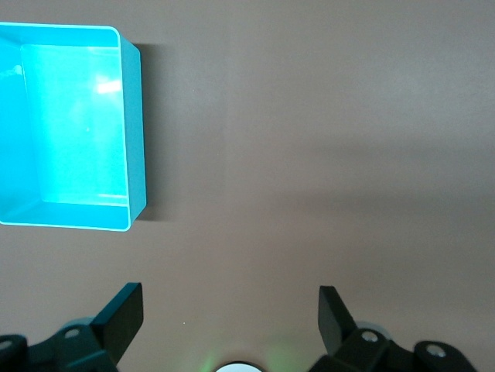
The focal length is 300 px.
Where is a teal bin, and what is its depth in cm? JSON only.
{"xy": [73, 151], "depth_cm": 58.7}
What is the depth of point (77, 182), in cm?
60.2
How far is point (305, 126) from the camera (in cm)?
55.8
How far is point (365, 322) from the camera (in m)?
0.65
